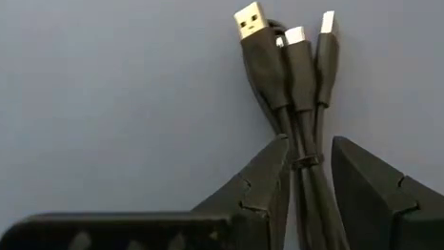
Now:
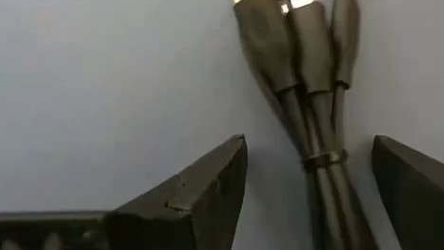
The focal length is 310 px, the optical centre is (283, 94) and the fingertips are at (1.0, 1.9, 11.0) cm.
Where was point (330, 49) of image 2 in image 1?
[314, 77]
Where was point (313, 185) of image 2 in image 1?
[294, 181]
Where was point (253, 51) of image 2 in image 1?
[255, 76]
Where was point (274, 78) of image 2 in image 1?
[270, 98]
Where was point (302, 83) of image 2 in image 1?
[292, 103]
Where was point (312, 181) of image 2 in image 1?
[293, 178]
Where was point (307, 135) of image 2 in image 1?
[295, 143]
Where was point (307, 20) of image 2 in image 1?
[298, 55]
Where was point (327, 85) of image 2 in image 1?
[311, 105]
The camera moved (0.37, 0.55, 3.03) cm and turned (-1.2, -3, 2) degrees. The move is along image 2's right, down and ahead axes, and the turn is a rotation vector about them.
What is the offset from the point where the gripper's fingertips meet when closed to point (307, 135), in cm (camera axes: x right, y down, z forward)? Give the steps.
In image 1: (295, 143)
Lens distortion: small
With the camera's turn undone = (295, 143) rotated by (1.2, 3, -2) degrees = (313, 136)
Shift in x = 313 - 307 = 6 px, too small to triangulate
Estimated depth ≈ 9.7 cm
Right of the camera = (x - centre x) × depth / focal length = (307 - 283) × 9.7 / 310 = 0.8 cm
Down from the camera = (y - centre y) × depth / focal length = (135 - 94) × 9.7 / 310 = 1.3 cm
Offset = (right, down, depth) - fingertips = (0.8, 1.3, 9.7) - (1.0, 1.9, 11.0) = (-0.2, -0.6, -1.3) cm
Between the fingers? maybe
